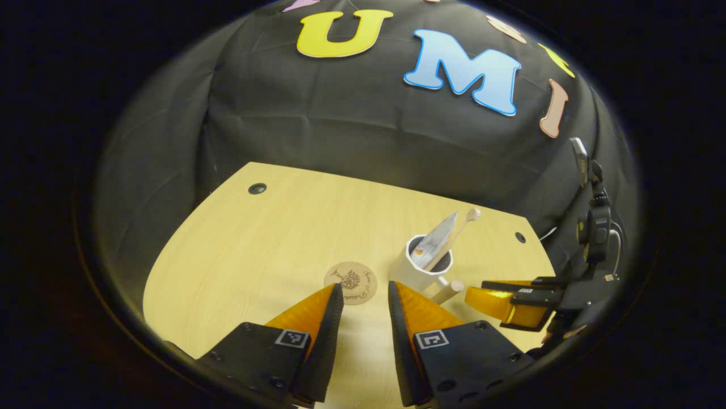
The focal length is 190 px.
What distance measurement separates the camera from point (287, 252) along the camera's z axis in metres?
0.365

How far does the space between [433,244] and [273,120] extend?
71.8 cm

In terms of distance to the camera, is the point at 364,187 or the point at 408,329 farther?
the point at 364,187

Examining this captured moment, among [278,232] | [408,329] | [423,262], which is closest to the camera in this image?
[408,329]

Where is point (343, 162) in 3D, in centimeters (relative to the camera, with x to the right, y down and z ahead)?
(-7.4, -19.3, 66.2)

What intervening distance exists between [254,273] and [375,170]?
54.9 cm

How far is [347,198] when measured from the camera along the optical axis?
1.768 feet

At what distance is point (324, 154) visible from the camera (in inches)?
25.60

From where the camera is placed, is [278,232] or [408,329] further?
[278,232]

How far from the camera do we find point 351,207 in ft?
1.675

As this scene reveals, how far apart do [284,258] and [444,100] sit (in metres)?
0.686

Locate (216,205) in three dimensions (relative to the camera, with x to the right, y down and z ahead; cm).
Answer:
(-44.8, -0.7, 42.5)

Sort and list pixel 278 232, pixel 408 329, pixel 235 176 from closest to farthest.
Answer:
pixel 408 329
pixel 278 232
pixel 235 176

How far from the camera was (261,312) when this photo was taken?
0.810ft

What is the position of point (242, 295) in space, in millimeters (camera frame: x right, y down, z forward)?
(-240, 199, 261)

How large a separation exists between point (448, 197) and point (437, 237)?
0.500 m

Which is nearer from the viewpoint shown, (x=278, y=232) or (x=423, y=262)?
(x=423, y=262)

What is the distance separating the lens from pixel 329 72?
1.446 ft

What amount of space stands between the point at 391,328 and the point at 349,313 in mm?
84

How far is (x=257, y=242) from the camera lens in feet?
1.207

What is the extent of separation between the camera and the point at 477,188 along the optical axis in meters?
0.634

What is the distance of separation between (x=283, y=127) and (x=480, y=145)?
0.744m

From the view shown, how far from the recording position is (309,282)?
1.057ft
